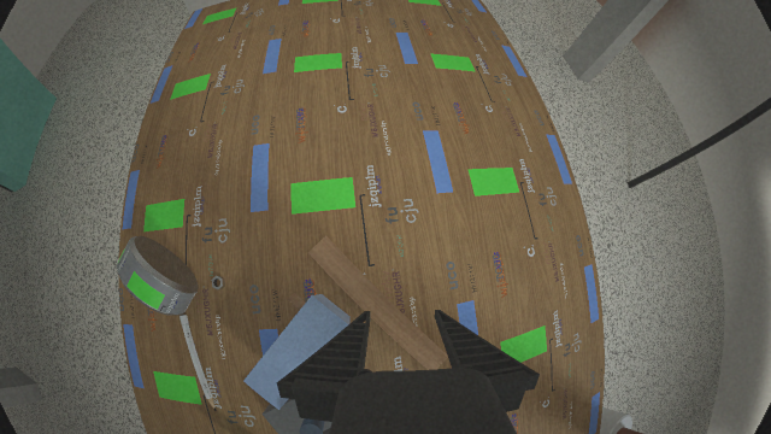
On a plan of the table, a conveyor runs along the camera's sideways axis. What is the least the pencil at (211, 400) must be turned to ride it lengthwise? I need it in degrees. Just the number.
71
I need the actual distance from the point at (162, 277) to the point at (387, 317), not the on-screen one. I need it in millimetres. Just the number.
207
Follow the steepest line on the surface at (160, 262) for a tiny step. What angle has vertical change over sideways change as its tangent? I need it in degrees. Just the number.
90
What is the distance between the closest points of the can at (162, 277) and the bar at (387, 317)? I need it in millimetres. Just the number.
119
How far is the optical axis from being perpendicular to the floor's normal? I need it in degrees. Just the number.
73
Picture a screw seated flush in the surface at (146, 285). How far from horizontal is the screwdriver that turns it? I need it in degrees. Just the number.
61
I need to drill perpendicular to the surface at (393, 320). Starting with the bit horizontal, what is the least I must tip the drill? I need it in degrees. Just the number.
90
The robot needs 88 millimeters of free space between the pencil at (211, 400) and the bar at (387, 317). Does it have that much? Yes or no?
yes
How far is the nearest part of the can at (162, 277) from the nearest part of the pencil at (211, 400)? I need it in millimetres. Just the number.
12
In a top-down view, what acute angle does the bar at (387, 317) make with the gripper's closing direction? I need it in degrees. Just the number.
45
